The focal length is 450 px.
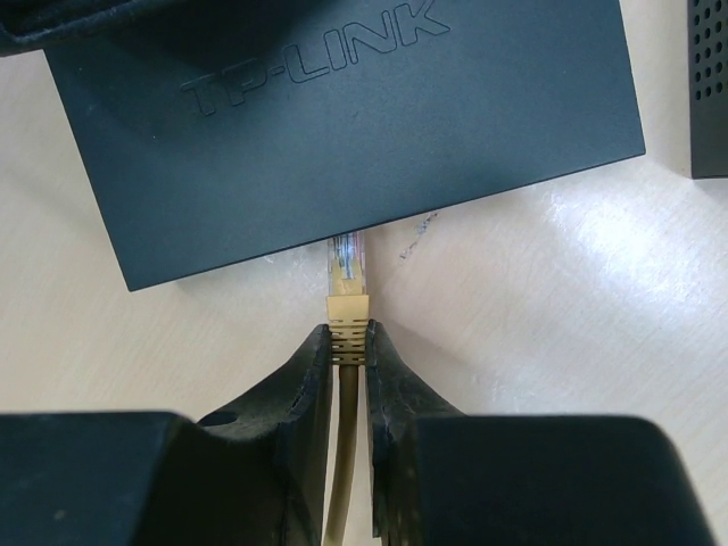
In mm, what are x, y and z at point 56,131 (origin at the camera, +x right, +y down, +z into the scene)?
(-115, -54, 165)

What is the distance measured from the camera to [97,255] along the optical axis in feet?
0.563

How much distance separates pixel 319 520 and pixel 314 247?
8.7cm

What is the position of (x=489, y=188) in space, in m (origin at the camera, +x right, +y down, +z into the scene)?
(0.033, -0.024, 0.120)

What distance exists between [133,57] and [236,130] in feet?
0.114

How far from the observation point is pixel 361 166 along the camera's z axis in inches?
4.83

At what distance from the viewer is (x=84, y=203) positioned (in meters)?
0.168

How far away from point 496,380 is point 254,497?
4.61 inches

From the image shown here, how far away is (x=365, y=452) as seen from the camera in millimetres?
166

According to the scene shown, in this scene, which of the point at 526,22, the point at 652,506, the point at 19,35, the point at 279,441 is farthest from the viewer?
the point at 526,22

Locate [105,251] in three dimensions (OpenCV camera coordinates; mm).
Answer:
(-100, -9, 171)

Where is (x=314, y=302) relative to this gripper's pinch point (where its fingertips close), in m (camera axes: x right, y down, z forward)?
(-0.013, -0.010, 0.012)

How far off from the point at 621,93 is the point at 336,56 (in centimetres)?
7.3

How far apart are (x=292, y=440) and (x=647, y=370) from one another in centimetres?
13.1

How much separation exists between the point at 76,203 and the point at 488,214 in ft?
0.497

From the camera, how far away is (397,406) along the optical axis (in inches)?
3.20

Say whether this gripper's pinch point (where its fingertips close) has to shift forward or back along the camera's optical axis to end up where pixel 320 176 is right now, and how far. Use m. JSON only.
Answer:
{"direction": "back", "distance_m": 0.025}

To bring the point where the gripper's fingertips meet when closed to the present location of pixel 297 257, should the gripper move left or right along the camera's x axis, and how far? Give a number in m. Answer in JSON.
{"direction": "left", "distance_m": 0.019}

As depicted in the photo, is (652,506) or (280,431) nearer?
(652,506)

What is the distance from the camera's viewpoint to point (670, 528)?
0.029m

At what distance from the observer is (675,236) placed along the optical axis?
5.43 inches

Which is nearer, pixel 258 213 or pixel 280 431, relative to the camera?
pixel 280 431

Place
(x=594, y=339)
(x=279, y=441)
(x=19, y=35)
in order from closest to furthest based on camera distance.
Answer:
(x=279, y=441) → (x=19, y=35) → (x=594, y=339)

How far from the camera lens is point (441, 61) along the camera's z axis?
115 millimetres

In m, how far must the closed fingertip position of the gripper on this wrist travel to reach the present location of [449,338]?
0.035

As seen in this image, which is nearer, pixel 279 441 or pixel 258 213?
pixel 279 441

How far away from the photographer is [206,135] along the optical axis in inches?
4.93
